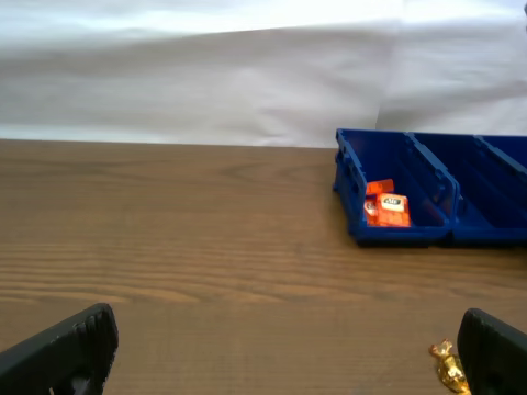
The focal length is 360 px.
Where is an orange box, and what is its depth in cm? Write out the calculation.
Position in the image: (393, 207)
Opposite edges: (378, 210), (407, 210)
Apparent size = 407 - 378 = 29 px
True size ≈ 3.4 cm
Distance = focal length × true size / apparent size = 360 × 3.4 / 29 = 42.2 cm
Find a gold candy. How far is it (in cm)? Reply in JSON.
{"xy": [449, 369], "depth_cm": 27.1}
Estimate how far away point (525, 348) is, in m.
0.07
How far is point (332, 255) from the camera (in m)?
0.39
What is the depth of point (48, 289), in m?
0.32
